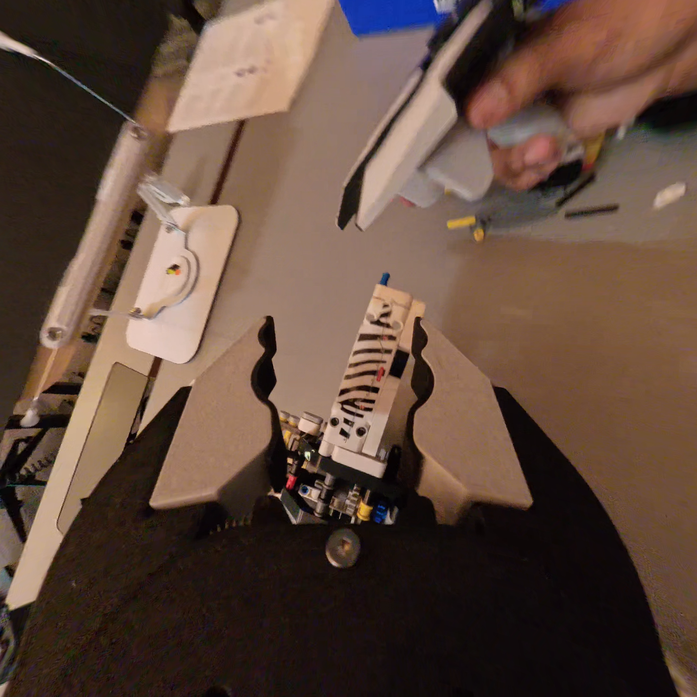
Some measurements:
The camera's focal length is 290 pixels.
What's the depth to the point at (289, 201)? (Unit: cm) roughly 35.8 cm
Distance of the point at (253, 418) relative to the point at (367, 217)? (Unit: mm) roughly 116 mm
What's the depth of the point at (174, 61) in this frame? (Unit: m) roughly 2.052 m
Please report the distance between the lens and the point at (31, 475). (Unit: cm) roughly 161.3 cm
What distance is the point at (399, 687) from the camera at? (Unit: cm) roughly 3.7 cm
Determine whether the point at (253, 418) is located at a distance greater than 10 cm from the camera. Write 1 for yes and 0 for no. 0
